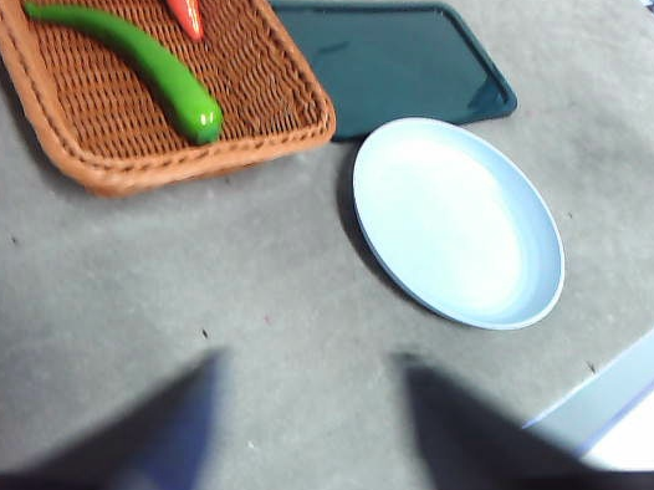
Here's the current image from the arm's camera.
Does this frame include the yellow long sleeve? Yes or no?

no

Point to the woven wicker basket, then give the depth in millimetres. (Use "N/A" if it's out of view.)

(118, 169), 305 mm

